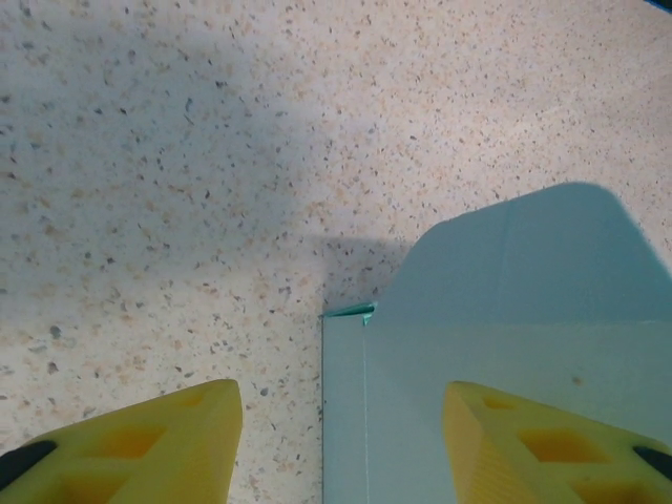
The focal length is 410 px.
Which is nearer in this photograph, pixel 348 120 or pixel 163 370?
pixel 163 370

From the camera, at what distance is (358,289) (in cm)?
20.1

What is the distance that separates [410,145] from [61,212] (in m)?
0.173

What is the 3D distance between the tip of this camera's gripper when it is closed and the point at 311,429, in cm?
9.6

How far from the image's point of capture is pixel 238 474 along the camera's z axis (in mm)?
160

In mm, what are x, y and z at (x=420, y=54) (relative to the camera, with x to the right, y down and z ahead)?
(52, -122, 252)

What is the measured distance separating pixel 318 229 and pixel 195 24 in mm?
108

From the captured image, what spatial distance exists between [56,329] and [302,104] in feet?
0.470

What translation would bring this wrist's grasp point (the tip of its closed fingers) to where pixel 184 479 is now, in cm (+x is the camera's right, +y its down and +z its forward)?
(-2.5, 0.2, -2.9)

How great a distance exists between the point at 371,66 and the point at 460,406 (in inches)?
7.92

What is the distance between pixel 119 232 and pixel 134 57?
7.5cm

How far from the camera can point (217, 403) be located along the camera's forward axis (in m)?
0.079

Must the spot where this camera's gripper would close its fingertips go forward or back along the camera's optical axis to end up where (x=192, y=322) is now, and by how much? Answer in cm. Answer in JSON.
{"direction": "forward", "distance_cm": 6.8}

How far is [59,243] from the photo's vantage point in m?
0.144

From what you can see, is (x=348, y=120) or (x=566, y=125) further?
(x=566, y=125)

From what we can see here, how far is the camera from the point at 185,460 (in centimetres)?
6.4

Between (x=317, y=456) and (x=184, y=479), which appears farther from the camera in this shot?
(x=317, y=456)

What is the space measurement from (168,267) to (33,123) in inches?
2.75

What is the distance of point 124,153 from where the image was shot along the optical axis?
0.524 ft

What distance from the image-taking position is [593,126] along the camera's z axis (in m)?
0.339

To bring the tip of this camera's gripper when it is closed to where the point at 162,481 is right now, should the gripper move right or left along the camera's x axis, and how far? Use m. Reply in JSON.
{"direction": "left", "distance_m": 0.026}

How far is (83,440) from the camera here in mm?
65

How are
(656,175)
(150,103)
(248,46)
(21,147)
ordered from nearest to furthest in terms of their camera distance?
(21,147) → (150,103) → (248,46) → (656,175)

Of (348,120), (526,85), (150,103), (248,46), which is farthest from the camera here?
(526,85)

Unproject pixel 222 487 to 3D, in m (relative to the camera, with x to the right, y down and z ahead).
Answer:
(-0.023, 0.048, 0.083)

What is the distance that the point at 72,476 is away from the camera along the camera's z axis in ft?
0.192

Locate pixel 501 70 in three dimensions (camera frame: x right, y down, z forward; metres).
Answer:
(0.118, -0.129, 0.289)
